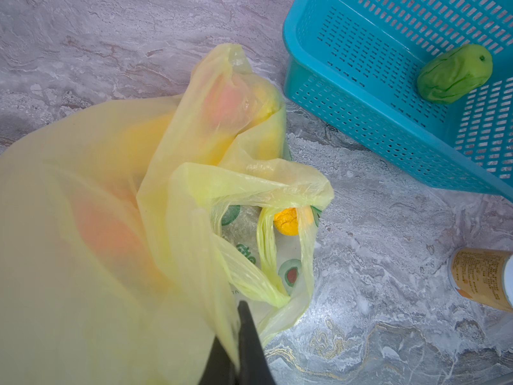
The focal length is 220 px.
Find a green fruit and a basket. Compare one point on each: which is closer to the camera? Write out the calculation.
Green fruit: at (458, 71), depth ≈ 30.1 cm
Basket: at (360, 46), depth ≈ 35.1 cm
Compare the depths: 30.1 < 35.1
Closer: green fruit
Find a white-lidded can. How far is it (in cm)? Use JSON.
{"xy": [493, 279], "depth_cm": 28.0}
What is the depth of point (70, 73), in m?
0.271
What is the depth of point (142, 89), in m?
0.284
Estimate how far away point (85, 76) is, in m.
0.273
